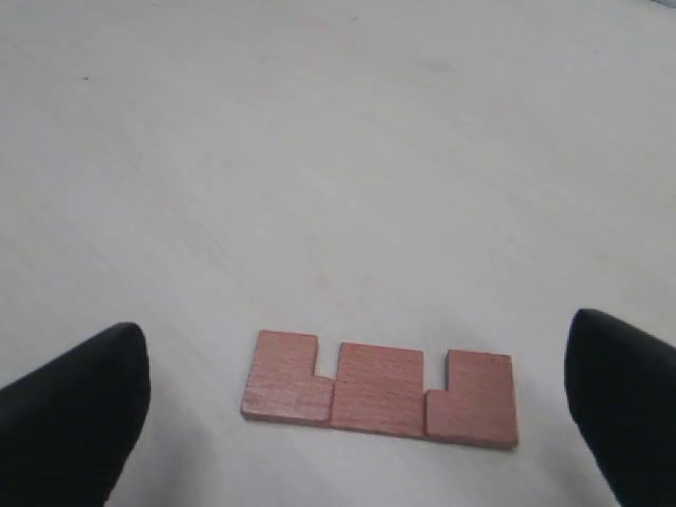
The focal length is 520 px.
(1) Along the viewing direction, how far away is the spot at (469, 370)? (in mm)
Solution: 150 millimeters
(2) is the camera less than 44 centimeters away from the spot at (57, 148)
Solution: Yes
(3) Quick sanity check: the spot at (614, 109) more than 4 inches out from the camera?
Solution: Yes
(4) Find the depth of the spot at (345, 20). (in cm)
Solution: 28.5 centimeters
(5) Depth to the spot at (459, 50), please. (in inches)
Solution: 10.5 inches
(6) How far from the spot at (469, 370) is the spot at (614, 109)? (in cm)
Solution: 15.5 centimeters
